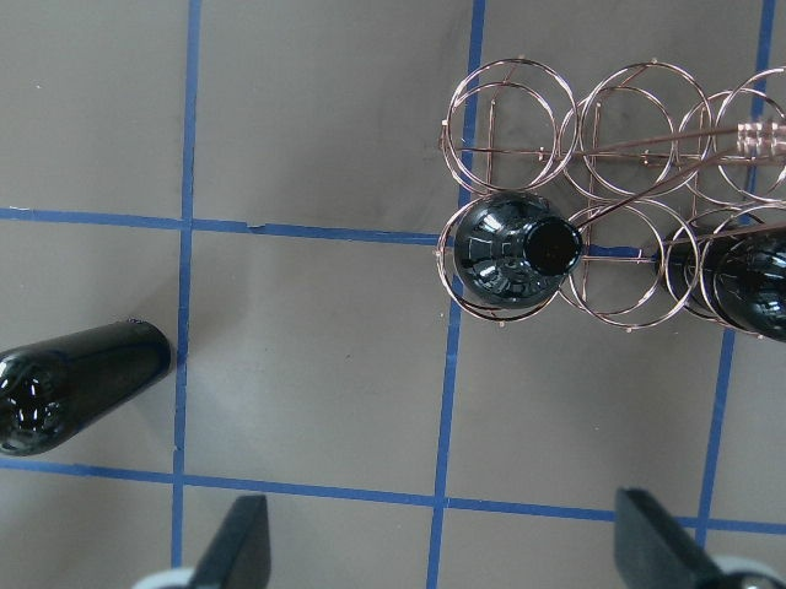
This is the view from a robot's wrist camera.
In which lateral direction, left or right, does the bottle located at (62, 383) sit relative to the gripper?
Looks like left.

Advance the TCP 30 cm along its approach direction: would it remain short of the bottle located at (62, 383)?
Nope

